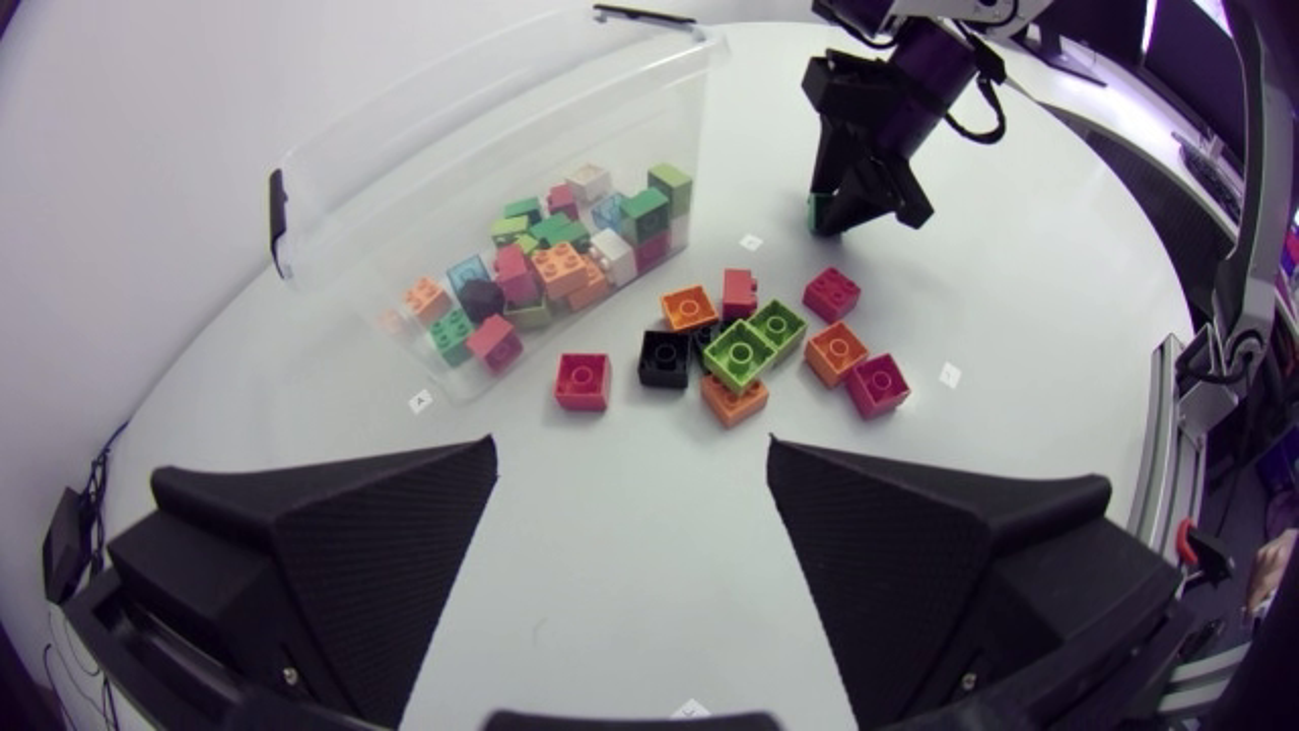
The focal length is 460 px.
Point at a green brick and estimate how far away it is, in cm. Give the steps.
Location: (737, 354)
Opposite edges: (719, 336), (757, 375)
Span in pixels = √((757 − 719)² + (375 − 336)²) = 54 px
Actual span ≈ 3.4 cm
Depth = focal length × actual span / span in pixels = 460 × 3.4 / 54 = 29.0 cm
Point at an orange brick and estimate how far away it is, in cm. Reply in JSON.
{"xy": [837, 352], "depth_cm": 28.9}
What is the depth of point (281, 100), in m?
0.386
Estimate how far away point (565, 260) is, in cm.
29.3
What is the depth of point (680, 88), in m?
0.252
